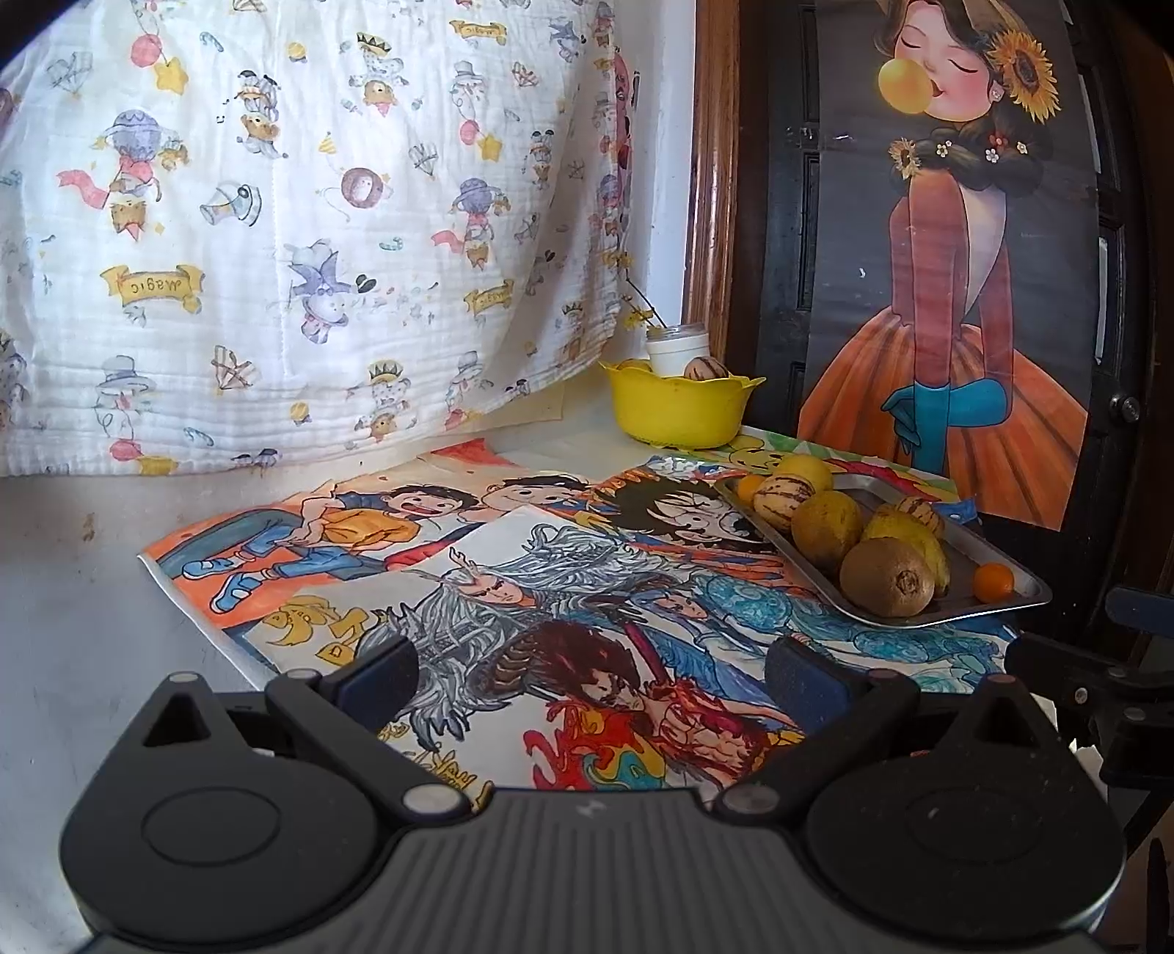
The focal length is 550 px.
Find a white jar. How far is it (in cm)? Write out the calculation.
Location: (674, 346)
Edges: (648, 352), (709, 348)
Apparent size = √((709 − 648)² + (352 − 348)²) = 61 px
Real size ≈ 7.9 cm
Depth = focal length × real size / apparent size = 550 × 7.9 / 61 = 71.2 cm
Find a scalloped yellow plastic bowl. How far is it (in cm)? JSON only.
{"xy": [666, 412], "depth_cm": 66.3}
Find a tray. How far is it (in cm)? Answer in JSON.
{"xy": [963, 548], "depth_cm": 39.6}
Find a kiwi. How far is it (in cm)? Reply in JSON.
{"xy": [886, 577], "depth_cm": 27.5}
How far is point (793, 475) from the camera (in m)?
0.440
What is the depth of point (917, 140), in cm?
72.0
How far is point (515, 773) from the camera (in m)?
0.164
